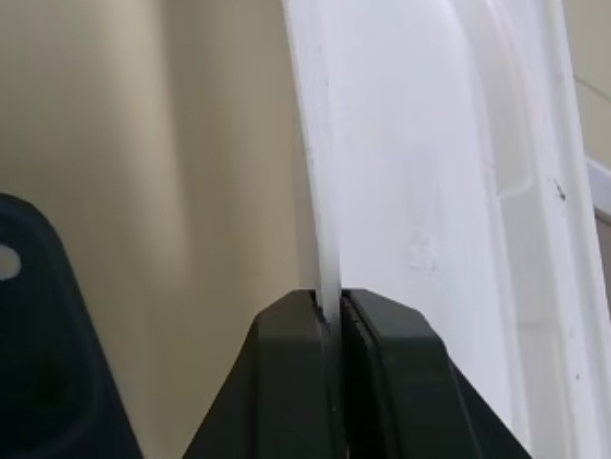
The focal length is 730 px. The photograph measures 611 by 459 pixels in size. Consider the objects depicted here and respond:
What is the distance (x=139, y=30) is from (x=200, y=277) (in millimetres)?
58

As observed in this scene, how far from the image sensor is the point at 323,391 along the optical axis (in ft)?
0.24

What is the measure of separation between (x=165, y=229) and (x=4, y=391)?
0.160ft

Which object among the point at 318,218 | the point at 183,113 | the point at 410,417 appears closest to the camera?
the point at 410,417

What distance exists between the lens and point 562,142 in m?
0.17

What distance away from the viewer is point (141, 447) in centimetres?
12.9

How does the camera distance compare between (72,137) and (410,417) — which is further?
(72,137)

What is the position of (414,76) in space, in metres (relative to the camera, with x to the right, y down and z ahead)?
(0.022, -0.032, 0.154)

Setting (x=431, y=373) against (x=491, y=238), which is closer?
(x=431, y=373)

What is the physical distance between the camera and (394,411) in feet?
0.23

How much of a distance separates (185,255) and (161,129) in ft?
0.09

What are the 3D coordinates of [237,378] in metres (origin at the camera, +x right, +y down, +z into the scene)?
(-0.007, 0.016, 0.075)

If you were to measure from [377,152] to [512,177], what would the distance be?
0.04 meters

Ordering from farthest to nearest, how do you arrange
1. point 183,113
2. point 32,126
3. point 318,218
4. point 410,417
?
point 183,113
point 32,126
point 318,218
point 410,417

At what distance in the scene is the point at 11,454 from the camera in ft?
0.36

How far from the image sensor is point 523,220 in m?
0.16

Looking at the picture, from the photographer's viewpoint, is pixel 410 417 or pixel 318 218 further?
pixel 318 218

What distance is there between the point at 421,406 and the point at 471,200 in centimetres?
9.3

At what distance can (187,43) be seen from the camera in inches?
6.69

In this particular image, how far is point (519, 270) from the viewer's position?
0.512 feet

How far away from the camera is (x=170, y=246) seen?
0.485ft

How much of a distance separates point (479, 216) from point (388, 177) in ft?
0.09

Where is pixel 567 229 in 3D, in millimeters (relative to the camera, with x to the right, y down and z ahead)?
(56, 0, 158)
